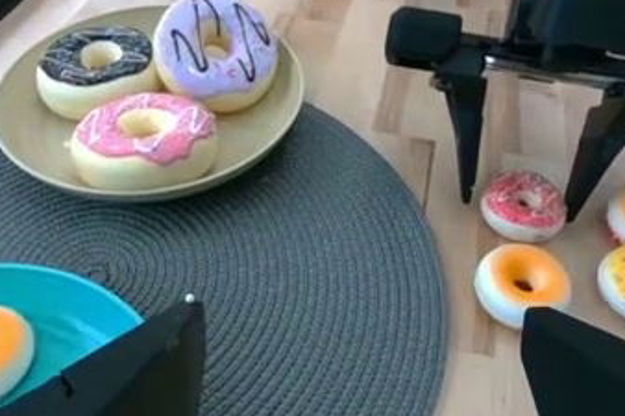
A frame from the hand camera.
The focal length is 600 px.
Scanning the photo from top to bottom, which of the small pink sprinkled donut seen at x=524, y=208 or the lilac donut seen at x=215, y=45 would you reach first?

the lilac donut

If the lilac donut seen at x=215, y=45 were nudged slightly to the left from the camera's view, would the lilac donut seen at x=215, y=45 and the tiny orange donut seen at x=520, y=281 end up closer together or further apart?

further apart

With x growing to the right, is centre_x minus the tiny orange donut seen at x=520, y=281's x greater than zero?

no

If the robot kept only the left half of the image, would the part of the beige plate seen at x=30, y=130 still be visible?

yes

Would moving the gripper left in the camera's view bring it closer to the lilac donut seen at x=215, y=45?

yes

Turned upside down, would this picture show the small pink sprinkled donut seen at x=524, y=208 on the gripper's left?

yes

